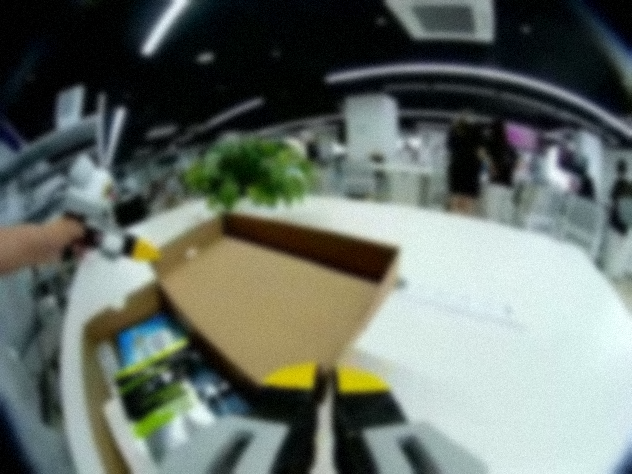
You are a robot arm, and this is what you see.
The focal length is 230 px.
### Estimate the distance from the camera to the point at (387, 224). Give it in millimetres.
695 mm

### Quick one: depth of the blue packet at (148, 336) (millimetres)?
240 mm

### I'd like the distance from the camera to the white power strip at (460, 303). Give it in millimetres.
307 mm

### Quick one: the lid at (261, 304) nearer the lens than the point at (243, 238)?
yes

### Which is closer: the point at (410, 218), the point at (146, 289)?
the point at (146, 289)

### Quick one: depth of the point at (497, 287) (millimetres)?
327 mm

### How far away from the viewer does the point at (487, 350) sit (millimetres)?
208 mm

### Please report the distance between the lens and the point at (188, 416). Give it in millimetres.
117 mm

